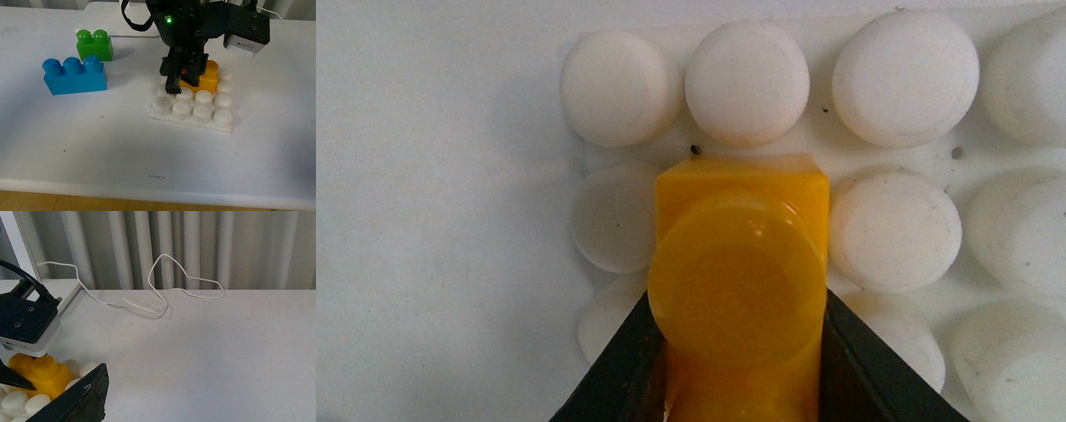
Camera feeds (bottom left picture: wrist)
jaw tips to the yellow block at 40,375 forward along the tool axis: 13.7 cm.
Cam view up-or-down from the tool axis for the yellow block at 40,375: Down.
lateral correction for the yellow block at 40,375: Left.
